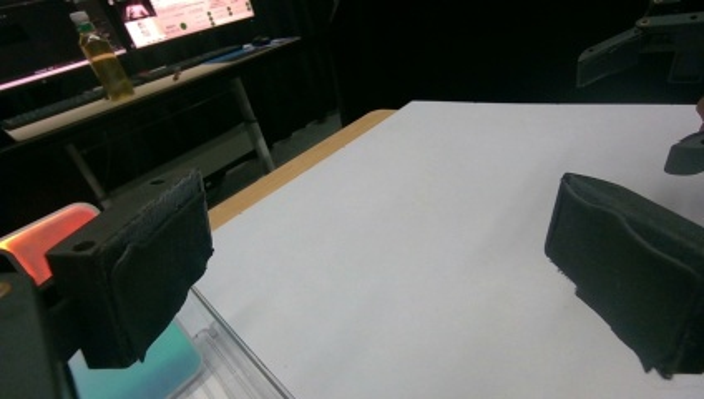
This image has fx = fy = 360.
Prompt: Which one is closer to the lens, pixel column 555, row 67 or the bottle, in this image? Answer in a sentence.
Response: Comparing how far pixel column 555, row 67 and the bottle are from the camera, the nearer is pixel column 555, row 67.

